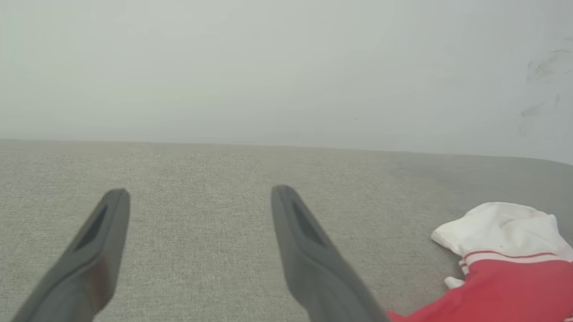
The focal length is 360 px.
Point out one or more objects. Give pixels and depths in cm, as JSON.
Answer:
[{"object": "garment", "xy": [513, 315], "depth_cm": 24.5}]

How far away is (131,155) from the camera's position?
41.4 cm

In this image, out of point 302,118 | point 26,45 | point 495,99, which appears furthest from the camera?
point 495,99

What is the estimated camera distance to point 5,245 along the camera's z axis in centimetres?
24.7

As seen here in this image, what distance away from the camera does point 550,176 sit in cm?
58.7

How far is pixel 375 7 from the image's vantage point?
2.086 feet

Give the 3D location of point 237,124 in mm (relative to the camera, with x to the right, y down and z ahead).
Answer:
(-92, -69, 667)

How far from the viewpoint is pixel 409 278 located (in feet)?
1.025

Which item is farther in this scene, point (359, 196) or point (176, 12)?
point (176, 12)

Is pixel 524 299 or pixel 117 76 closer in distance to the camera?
pixel 524 299

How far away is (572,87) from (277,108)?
62.5cm

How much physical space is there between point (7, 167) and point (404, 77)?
0.656 meters

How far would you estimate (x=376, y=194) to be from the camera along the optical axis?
1.382 ft

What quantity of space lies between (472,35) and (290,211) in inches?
29.13

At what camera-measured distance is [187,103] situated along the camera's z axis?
2.036 feet

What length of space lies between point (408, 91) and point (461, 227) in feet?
1.389

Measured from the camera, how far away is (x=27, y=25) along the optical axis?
1.609 ft

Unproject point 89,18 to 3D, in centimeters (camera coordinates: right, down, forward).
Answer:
(-30.0, -22.2, 51.3)
